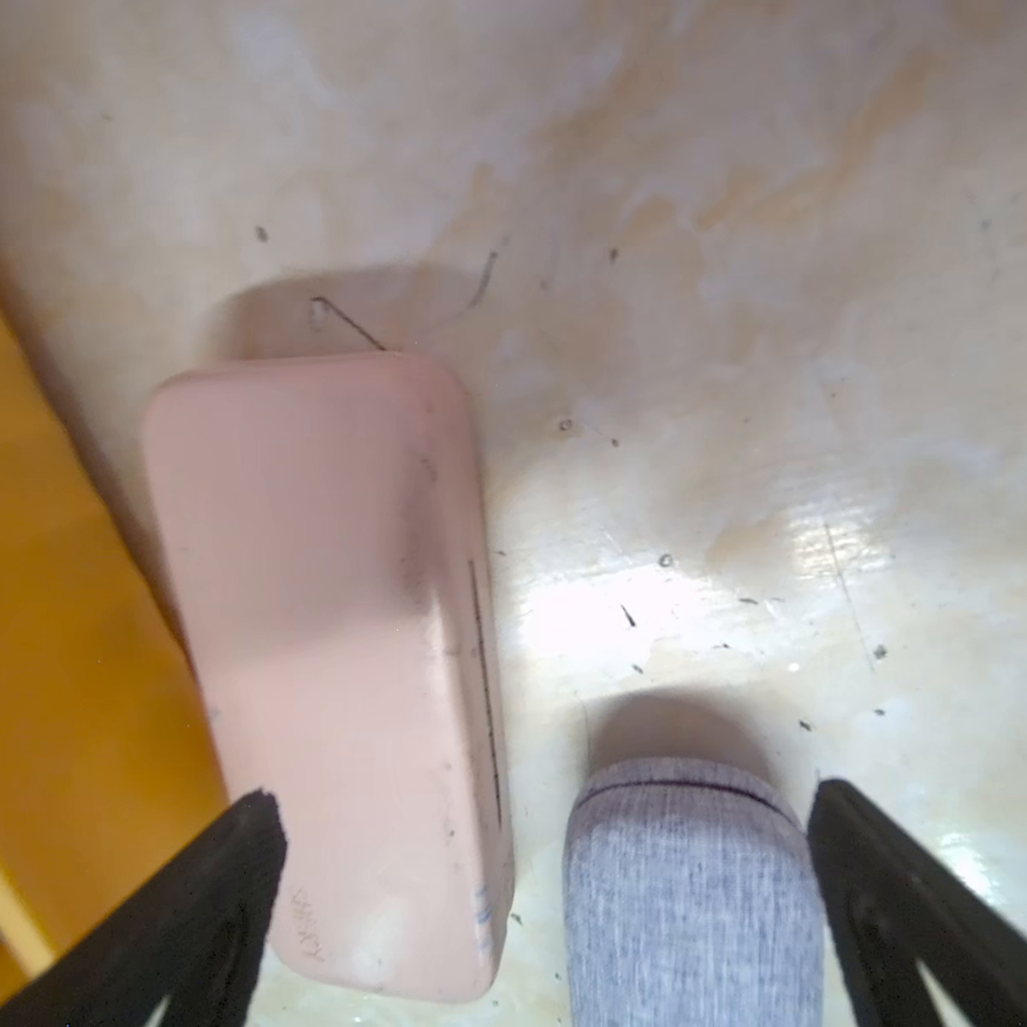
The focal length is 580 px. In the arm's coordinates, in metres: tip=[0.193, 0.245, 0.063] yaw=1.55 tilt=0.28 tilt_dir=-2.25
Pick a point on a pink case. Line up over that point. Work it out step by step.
Pink case: pixel (307, 461)
Where the gripper would land: (605, 641)
Offset right in the picture ≈ -0.059 m
Offset up in the picture ≈ 0.049 m
Picture right, in the arm's axes = (cos(yaw), sin(yaw)) = (cos(1.55), sin(1.55)) = (0.021, 1.000)
Picture up, in the arm's axes = (-sin(yaw), cos(yaw)) = (-1.000, 0.021)
Move = offset right × picture right + offset up × picture up = -0.059 × (0.021, 1.000) + 0.049 × (-1.000, 0.021) = (-0.050, -0.058) m
Goal = tip + move = (0.193, 0.245) + (-0.050, -0.058) = (0.143, 0.187) m
Distance to move = √((-0.050)² + (-0.058)²) = 0.077 m
Lined up already (within 0.02 m)? 0.077 ≥ 0.02, so no
